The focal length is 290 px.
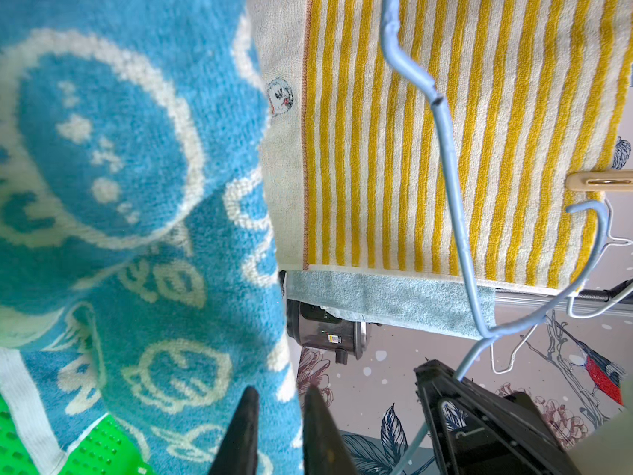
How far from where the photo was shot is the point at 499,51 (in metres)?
0.245

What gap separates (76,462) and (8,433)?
0.205ft

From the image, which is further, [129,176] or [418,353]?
[418,353]

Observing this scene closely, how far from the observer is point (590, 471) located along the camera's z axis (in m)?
0.167

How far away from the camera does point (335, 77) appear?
0.280 meters

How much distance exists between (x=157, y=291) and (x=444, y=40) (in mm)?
280

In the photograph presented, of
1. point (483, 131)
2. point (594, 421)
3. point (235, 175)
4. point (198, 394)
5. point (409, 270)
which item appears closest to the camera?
point (235, 175)

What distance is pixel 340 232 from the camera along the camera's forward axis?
317mm

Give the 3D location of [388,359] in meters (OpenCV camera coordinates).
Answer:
(0.204, 0.335, 0.881)

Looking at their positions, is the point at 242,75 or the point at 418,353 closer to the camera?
the point at 242,75

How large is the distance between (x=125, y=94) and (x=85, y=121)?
0.43 inches

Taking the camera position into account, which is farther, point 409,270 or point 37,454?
point 409,270

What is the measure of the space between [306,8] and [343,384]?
2.767 ft

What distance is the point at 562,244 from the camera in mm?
273

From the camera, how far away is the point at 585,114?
9.52 inches

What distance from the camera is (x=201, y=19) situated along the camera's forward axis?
0.177ft

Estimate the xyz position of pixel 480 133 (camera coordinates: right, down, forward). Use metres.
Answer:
(0.135, -0.081, 0.261)

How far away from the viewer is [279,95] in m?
0.295

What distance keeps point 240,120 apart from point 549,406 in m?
0.985

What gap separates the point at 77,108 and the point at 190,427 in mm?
134

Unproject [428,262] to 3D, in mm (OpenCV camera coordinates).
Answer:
(110, 23, 306)

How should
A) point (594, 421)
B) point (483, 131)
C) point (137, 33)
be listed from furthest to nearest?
point (594, 421) > point (483, 131) > point (137, 33)

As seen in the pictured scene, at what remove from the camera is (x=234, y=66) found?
6.1 centimetres
